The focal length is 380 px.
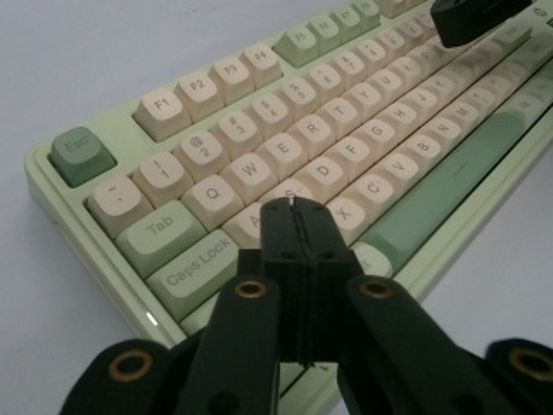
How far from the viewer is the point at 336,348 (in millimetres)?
75

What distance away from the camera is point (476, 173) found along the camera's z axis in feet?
0.558

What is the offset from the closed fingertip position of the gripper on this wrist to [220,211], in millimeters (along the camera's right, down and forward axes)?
(-24, -5, 24)

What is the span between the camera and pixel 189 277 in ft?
0.396

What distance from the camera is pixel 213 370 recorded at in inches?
2.01

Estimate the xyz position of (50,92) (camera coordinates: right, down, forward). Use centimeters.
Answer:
(-12.7, -6.5, 20.1)

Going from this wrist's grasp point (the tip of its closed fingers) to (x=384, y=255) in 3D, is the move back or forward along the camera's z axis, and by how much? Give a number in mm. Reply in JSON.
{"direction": "forward", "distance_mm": 27}

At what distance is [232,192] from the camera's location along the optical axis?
141 millimetres

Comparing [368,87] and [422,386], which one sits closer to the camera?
[422,386]

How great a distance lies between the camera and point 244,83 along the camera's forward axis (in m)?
0.173

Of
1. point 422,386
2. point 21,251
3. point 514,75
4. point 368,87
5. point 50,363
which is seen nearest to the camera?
point 422,386

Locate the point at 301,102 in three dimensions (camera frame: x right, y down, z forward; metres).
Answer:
(0.011, -0.048, 0.172)

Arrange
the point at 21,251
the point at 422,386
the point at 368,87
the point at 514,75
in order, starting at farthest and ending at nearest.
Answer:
the point at 514,75, the point at 368,87, the point at 21,251, the point at 422,386

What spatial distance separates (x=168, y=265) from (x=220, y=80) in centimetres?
9.0

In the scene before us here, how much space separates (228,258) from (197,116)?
7.0 cm

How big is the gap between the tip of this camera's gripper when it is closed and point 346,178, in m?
0.055

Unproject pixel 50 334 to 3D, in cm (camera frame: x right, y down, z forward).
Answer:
(-8.3, 4.7, 13.2)

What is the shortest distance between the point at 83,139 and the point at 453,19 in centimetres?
18.0

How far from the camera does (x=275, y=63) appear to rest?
7.15 inches

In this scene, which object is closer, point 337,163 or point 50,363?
point 50,363

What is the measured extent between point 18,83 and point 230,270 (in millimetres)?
177

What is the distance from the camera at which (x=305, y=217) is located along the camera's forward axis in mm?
85

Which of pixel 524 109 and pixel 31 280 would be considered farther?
pixel 524 109

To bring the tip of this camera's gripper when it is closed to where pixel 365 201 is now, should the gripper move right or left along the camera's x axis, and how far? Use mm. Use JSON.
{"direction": "right", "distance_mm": 32}

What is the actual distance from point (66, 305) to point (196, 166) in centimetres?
7.3

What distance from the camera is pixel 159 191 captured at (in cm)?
13.5

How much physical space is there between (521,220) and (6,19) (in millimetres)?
329
